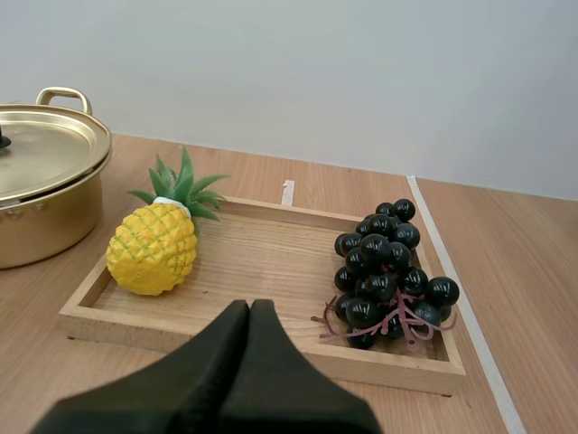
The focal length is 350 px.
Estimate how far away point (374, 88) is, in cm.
42.1
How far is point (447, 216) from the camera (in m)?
0.41
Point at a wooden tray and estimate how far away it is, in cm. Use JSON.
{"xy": [267, 250], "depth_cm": 31.6}
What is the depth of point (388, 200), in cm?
42.9
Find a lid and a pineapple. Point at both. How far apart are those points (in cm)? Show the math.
Lid: pixel (51, 144), depth: about 29.2 cm
Pineapple: pixel (151, 252), depth: about 22.6 cm
Difference across the image: about 14.0 cm
Depth difference = 29.2 - 22.6 = 6.6 cm
Distance = sqrt(difference across the image^2 + depth difference^2) = sqrt(14.0^2 + 6.6^2) = 15.5 cm
